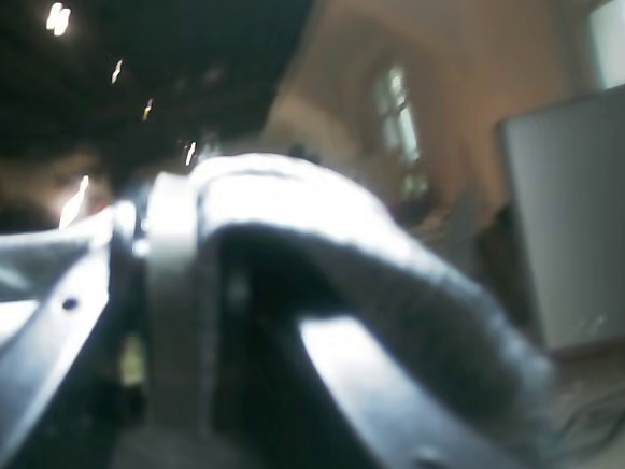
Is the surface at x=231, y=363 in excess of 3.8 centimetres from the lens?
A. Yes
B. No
A. Yes
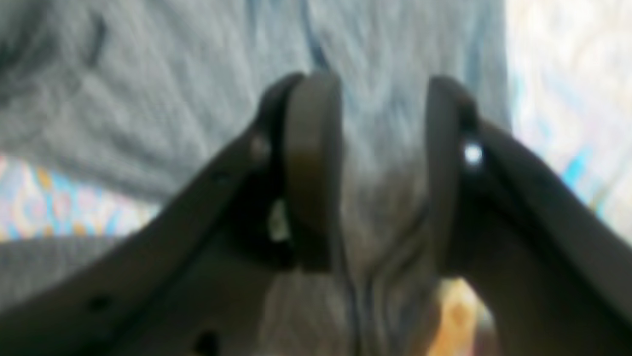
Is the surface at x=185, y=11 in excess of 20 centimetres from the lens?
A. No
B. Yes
B. Yes
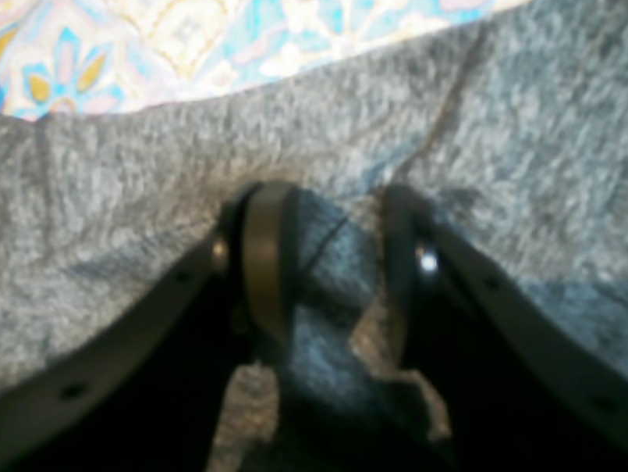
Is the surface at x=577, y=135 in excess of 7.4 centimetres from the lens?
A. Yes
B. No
A. Yes
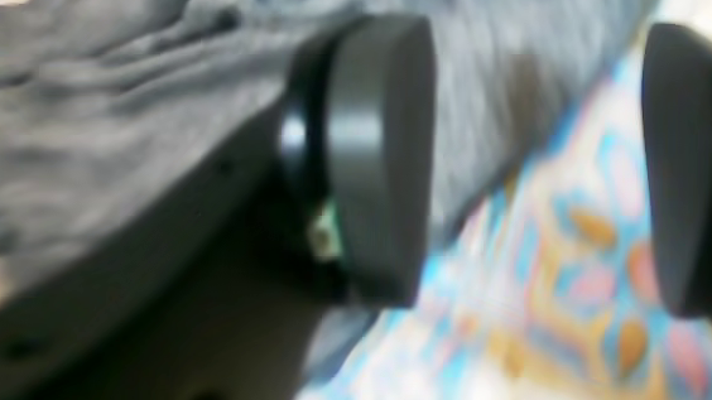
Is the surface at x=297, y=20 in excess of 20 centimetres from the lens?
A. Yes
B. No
A. Yes
